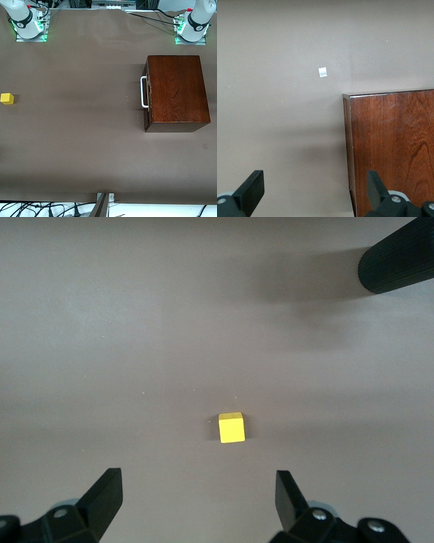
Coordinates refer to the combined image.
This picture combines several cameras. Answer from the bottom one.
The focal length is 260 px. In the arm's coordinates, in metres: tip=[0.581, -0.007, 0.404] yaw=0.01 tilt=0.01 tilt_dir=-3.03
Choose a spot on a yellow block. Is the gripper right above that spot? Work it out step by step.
Yellow block: pixel (231, 427)
Where the gripper would land: (214, 386)
Offset right in the image: about 0.034 m
Offset up in the image: about -0.077 m
Image right, in the arm's axes = (cos(yaw), sin(yaw)) = (cos(0.01), sin(0.01)) = (1.000, 0.010)
Image up, in the arm's axes = (-sin(yaw), cos(yaw)) = (-0.010, 1.000)
Move = offset right * image right + offset up * image up = 0.034 * (1.000, 0.010) + (-0.077) * (-0.010, 1.000) = (0.035, -0.077) m
Target = tip + move = (0.581, -0.007) + (0.035, -0.077) = (0.616, -0.084) m
Length of the move = sqrt(0.035^2 + (-0.077)^2) = 0.085 m
Lined up (within 0.02 m)? 0.085 >= 0.02, so no
